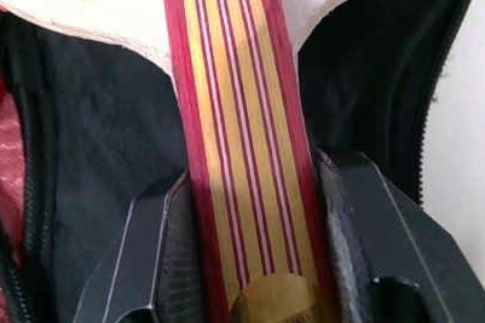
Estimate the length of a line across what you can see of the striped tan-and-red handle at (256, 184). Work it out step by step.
Physical span ≈ 2.2 cm
Edge pixels: (195, 193), (313, 176)
Span in pixels = √((313 − 195)² + (193 − 176)²) = 119 px
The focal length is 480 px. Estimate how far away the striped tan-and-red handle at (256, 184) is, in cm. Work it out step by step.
Depth = focal length × physical span ÷ span in pixels = 480 × 2.2 ÷ 119 = 8.9 cm
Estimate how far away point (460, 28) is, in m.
0.14
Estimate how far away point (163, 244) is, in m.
0.07
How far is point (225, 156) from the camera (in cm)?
9.0
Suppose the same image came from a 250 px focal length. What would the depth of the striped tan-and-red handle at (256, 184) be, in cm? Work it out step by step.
Depth = focal length × physical span ÷ span in pixels = 250 × 2.2 ÷ 119 = 4.6 cm
